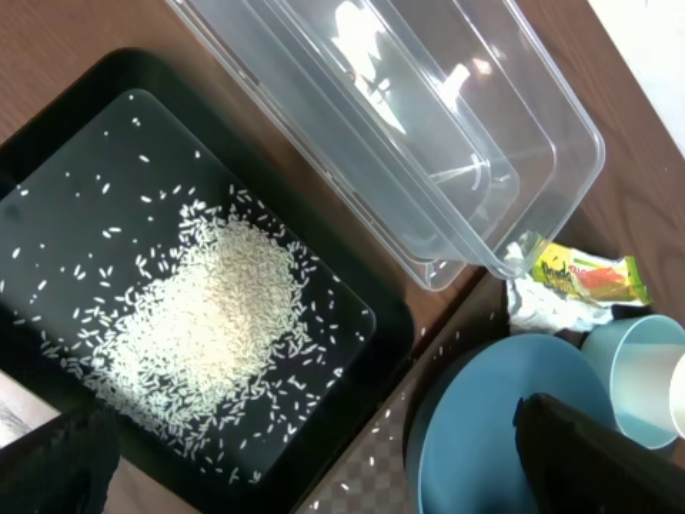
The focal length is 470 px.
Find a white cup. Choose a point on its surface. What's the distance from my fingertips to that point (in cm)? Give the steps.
Where the fingertips would meet: at (308, 422), depth ≈ 9.5 cm
White cup: at (670, 377), depth ≈ 36.1 cm
Forward = object depth - fingertip depth = 36.1 - 9.5 = 26.6 cm
Right of the fingertips ≈ 28.2 cm
Down from the fingertips ≈ 6.1 cm
Distance = √(forward² + right² + down²) = √(26.6² + 28.2² + 6.1²) = 39.2 cm
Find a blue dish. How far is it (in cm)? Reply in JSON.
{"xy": [467, 477], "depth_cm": 39.1}
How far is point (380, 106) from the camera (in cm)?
36.6
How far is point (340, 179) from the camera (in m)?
0.349
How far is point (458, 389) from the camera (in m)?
0.387
